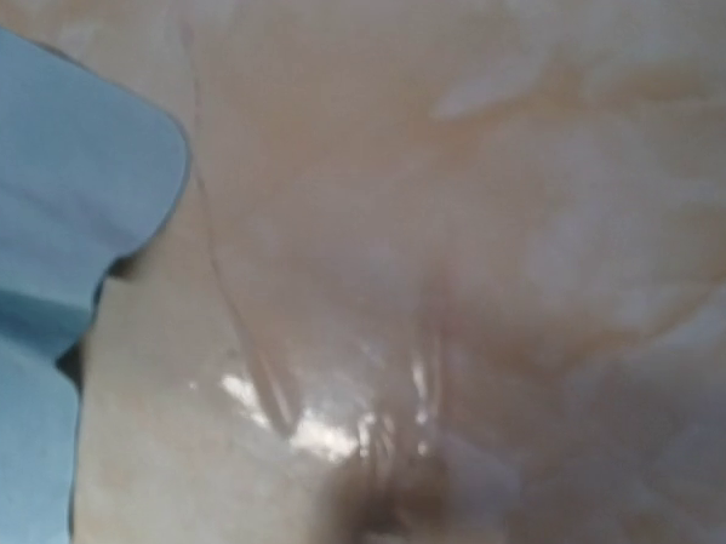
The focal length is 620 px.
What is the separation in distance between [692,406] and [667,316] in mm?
15

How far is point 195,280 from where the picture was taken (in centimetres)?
10.9

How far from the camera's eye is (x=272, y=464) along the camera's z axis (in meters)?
0.108

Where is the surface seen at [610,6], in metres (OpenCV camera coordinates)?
(0.039, -0.042, 0.089)

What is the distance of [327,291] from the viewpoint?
10.3 cm

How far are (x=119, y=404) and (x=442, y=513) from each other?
6.5cm

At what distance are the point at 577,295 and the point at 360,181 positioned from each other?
3.9 centimetres

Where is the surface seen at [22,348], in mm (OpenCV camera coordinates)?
(-72, 16, 121)

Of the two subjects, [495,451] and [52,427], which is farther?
[52,427]

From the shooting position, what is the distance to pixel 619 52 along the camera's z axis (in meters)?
0.089

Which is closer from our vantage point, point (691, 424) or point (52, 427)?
point (691, 424)

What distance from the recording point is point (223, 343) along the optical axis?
109 mm

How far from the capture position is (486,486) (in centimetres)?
9.8

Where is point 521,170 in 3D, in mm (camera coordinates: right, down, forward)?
(25, -16, 94)

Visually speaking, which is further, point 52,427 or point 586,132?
point 52,427

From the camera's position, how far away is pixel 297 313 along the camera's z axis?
0.105m

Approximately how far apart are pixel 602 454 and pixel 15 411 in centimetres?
11.9

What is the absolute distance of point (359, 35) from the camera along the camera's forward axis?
0.099m

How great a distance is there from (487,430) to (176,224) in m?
0.065

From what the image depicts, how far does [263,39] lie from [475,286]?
0.056 m

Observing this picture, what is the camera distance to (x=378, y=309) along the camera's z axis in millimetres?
101
